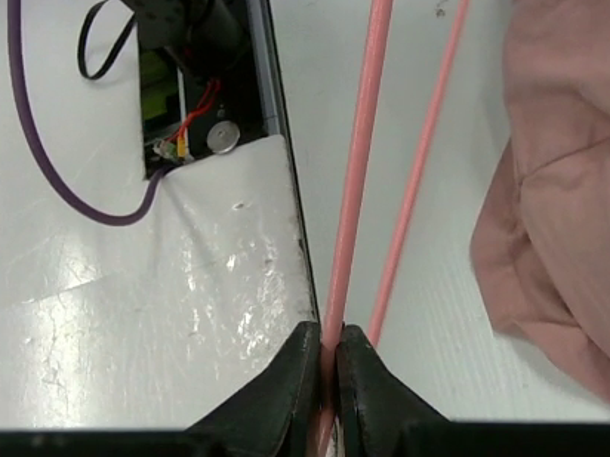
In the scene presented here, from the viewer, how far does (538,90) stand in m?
0.33

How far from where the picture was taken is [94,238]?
50.7 cm

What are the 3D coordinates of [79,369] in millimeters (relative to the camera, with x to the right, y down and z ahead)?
(-179, 112, 465)

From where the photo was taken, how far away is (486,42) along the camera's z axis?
0.44 meters

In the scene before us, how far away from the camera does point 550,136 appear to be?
32.3 cm

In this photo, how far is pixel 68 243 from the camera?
0.52 meters

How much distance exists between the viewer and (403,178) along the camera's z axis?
422 mm

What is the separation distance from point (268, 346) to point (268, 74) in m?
0.23

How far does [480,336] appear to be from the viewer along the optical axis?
0.36 metres

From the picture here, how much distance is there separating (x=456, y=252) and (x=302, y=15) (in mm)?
258

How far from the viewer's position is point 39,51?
0.62 m

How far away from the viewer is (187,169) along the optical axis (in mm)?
496

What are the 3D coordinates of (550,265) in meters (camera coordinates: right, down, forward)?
(0.138, 0.021, 0.322)

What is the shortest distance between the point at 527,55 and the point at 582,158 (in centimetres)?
7.2

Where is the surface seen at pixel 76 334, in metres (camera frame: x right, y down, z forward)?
(-0.186, 0.087, 0.478)

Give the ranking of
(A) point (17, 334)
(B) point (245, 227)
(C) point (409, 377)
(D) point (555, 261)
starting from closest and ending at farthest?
(D) point (555, 261), (C) point (409, 377), (B) point (245, 227), (A) point (17, 334)

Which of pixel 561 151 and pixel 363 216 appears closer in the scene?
pixel 561 151

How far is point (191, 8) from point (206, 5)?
0.02m

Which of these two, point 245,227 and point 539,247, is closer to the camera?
point 539,247

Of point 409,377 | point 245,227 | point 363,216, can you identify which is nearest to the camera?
point 409,377

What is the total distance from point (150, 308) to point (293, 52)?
0.798 ft

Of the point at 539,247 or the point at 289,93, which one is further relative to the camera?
the point at 289,93

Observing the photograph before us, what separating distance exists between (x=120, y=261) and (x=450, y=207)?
271 millimetres
